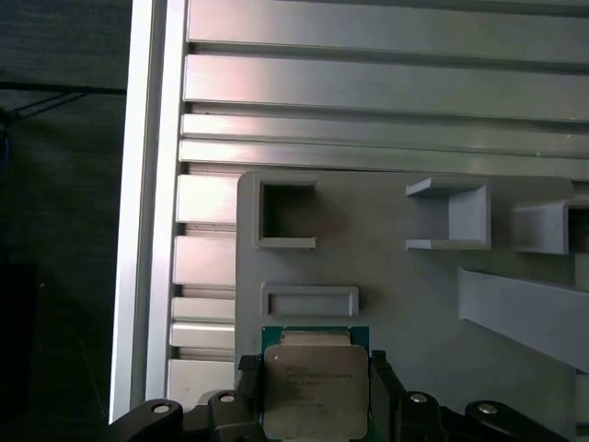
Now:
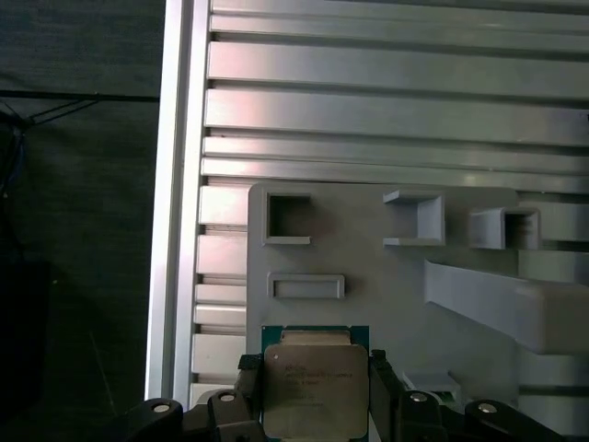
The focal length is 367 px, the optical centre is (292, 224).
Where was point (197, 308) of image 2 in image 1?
[174, 326]
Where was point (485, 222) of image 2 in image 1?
[540, 219]
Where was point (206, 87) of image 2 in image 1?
[186, 52]
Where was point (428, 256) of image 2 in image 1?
[462, 262]
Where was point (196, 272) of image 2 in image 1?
[173, 282]
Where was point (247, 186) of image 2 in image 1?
[235, 175]
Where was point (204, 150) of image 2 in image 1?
[183, 130]
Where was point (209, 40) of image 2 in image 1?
out of view
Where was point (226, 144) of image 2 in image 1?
[211, 123]
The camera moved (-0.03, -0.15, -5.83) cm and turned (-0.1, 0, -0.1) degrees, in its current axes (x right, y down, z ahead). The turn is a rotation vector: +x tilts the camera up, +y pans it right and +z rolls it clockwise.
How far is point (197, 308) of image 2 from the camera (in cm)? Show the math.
In image 1: (174, 326)
Lens distortion: small
Without the rotation = (174, 326) rotated by (0.1, 0, 0.1) degrees = (174, 325)
Parallax in x = 174 − 197 = -23 px
Pixels from centre = 174 − 292 = -118 px
Depth = (focal length × move right − pixels from centre × move ahead) / parallax = (367 × (-0.03) − (-118) × (-5.83)) / (-23) = (-11.01 − 687.94) / (-23) = -698.95 / (-23) = 30.4 cm
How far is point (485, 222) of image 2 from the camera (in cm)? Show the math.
In image 1: (540, 219)
Lens distortion: small
Without the rotation = (540, 219) rotated by (0.1, 0, 0.1) degrees = (540, 219)
Parallax in x = 540 − 485 = 55 px
Pixels from centre = 540 − 292 = 248 px
Depth = (focal length × move right − pixels from centre × move ahead) / parallax = (367 × (-0.03) − 248 × (-5.83)) / 55 = (-11.01 − (-1445.84)) / 55 = 1434.83 / 55 = 26.1 cm
